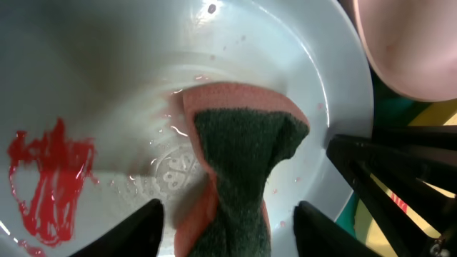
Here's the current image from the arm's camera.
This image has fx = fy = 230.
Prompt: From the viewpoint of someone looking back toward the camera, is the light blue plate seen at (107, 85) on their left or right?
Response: Right

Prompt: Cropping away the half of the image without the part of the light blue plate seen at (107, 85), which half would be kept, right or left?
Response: Left

